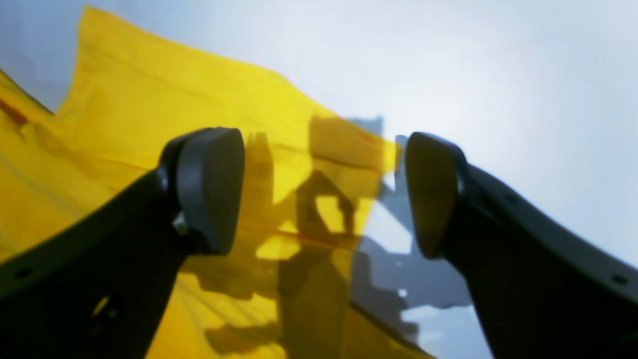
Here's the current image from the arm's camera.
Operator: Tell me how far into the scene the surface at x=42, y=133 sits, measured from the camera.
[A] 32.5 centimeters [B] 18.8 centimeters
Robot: B
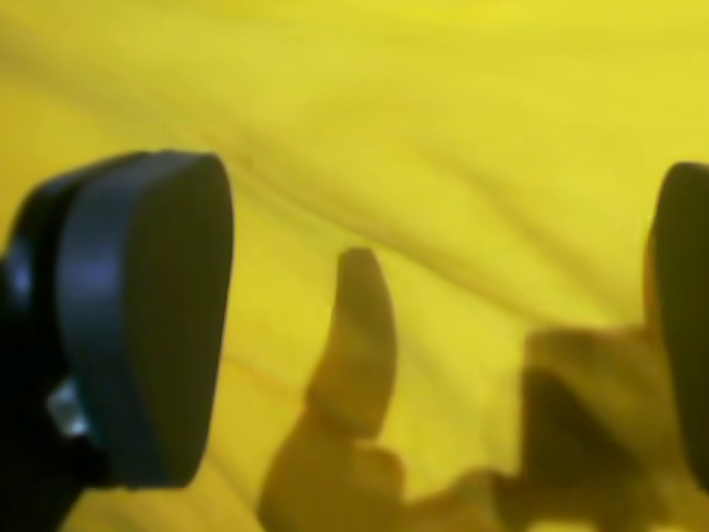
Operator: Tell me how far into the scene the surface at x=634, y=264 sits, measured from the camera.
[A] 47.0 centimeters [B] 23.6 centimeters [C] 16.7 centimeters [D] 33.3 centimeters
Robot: C
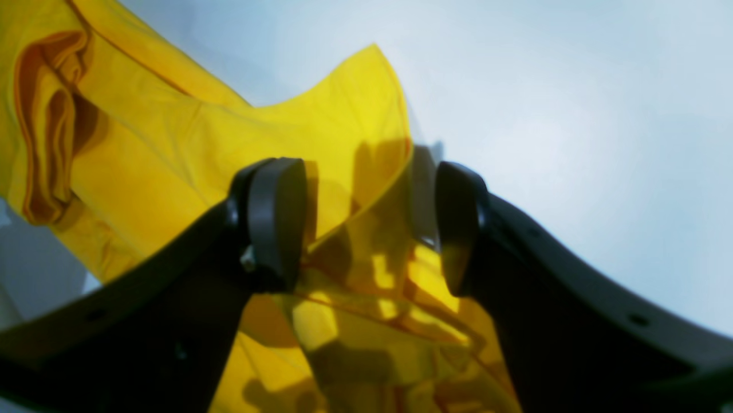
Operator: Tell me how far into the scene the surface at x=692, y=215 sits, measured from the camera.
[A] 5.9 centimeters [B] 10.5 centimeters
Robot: B
